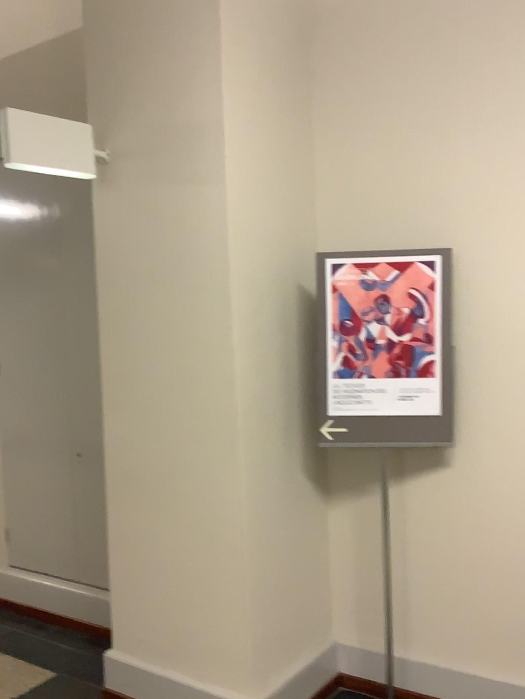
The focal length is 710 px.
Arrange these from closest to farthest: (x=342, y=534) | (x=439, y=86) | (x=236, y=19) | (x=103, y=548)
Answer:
(x=236, y=19) < (x=439, y=86) < (x=342, y=534) < (x=103, y=548)

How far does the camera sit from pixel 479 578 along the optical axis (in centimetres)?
272

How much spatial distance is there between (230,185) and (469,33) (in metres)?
1.06

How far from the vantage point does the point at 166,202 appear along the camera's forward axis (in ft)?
8.81

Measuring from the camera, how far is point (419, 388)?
2642 mm

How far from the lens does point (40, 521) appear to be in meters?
3.96

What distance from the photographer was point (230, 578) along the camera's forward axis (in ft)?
8.57

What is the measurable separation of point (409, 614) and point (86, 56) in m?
2.84

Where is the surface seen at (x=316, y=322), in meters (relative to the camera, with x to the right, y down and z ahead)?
(0.21, -0.11, 2.78)

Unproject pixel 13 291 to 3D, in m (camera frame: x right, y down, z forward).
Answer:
(-1.39, -0.32, 3.98)

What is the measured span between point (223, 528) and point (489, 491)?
1010 mm

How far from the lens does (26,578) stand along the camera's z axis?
158 inches

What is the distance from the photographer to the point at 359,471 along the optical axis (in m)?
2.99

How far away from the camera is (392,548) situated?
2929 millimetres

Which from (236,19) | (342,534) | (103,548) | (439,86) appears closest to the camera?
(236,19)

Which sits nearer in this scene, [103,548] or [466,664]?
[466,664]

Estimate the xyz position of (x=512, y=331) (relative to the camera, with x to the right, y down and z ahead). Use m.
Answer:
(0.92, -0.06, 2.60)

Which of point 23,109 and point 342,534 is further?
point 23,109

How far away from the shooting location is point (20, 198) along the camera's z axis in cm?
389

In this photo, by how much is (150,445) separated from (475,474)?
1270 millimetres

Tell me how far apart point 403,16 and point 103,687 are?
300 cm

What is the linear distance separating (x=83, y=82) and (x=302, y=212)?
1.41 m

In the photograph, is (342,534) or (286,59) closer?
(286,59)
